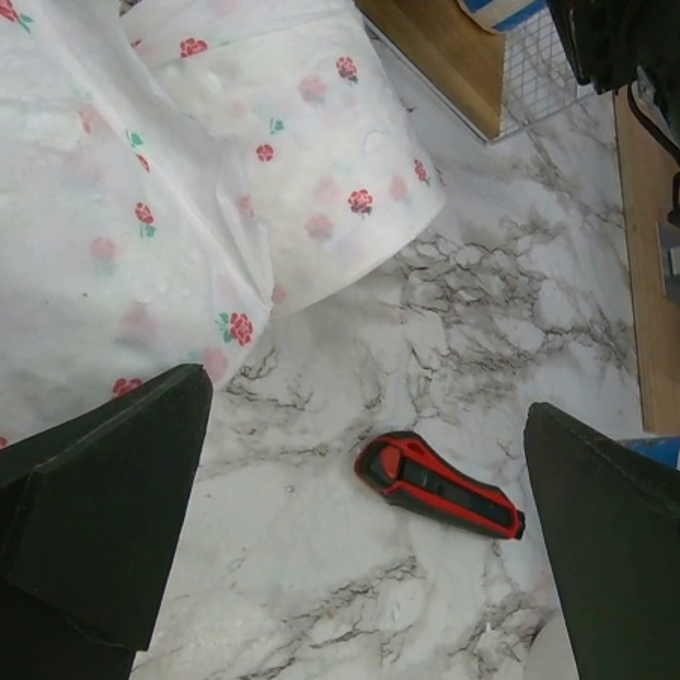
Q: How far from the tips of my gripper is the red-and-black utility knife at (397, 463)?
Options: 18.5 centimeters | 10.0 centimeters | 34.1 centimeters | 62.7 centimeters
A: 18.5 centimeters
